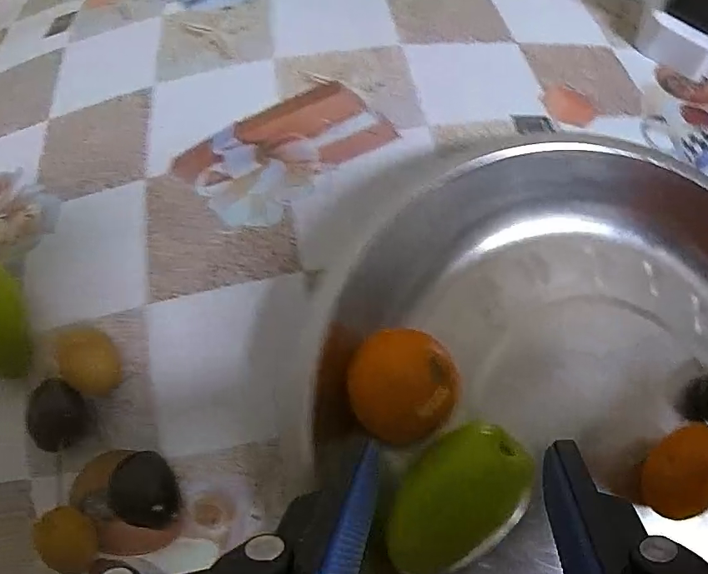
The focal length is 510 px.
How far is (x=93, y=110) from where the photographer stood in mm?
236

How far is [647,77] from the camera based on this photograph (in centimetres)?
25.0

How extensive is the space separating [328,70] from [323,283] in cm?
13.2

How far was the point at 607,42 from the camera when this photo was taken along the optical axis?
26.0cm

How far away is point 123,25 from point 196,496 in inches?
10.48

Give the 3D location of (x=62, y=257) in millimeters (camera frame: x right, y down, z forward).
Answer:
(-133, -15, 204)

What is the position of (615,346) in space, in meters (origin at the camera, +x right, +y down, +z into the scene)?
(0.104, 0.024, 0.186)

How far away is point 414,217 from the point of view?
0.18 m

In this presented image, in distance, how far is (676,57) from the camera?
0.25m

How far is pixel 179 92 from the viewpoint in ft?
0.78

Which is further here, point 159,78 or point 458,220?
point 159,78

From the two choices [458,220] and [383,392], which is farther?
[458,220]

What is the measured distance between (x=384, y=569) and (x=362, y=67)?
222 mm

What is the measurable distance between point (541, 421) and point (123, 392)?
0.525 feet

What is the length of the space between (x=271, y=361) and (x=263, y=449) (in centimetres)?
3.2

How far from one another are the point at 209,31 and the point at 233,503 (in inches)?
9.37

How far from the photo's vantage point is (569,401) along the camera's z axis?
17.8 cm

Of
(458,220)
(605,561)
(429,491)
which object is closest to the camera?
(605,561)

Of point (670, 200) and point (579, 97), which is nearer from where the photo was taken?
point (670, 200)

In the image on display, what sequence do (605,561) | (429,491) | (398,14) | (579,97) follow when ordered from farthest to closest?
1. (398,14)
2. (579,97)
3. (429,491)
4. (605,561)

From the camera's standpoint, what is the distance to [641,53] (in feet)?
0.85

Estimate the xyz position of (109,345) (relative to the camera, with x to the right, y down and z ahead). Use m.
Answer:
(-0.092, 0.020, 0.174)

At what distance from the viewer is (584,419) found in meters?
0.17
